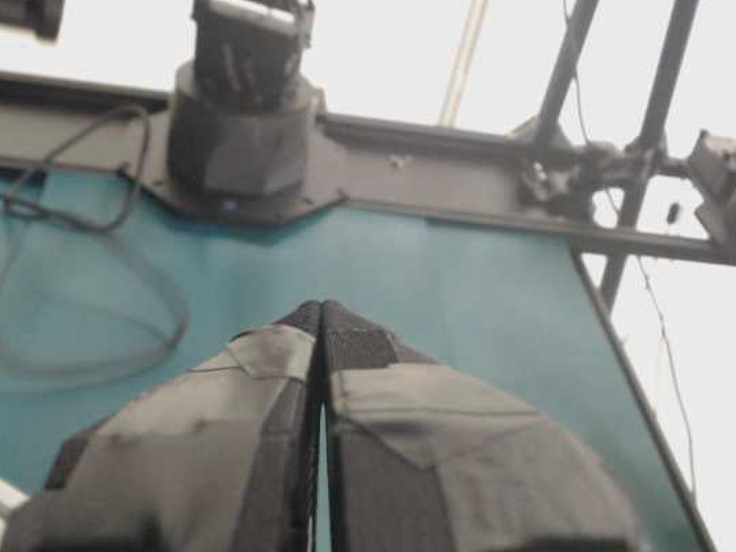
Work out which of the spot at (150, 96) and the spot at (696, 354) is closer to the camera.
the spot at (696, 354)
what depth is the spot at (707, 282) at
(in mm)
823 mm
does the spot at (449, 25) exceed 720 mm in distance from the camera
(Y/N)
Y
